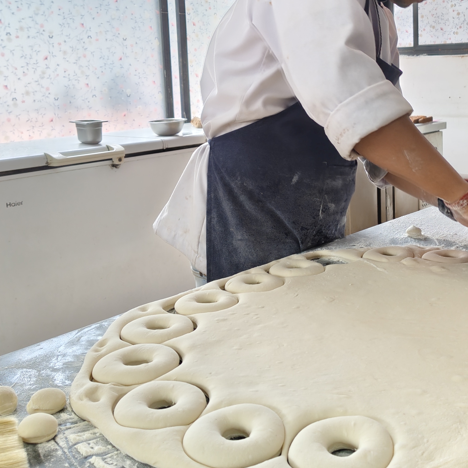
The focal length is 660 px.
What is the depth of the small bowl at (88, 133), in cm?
273.3
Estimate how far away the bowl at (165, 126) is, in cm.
297.3
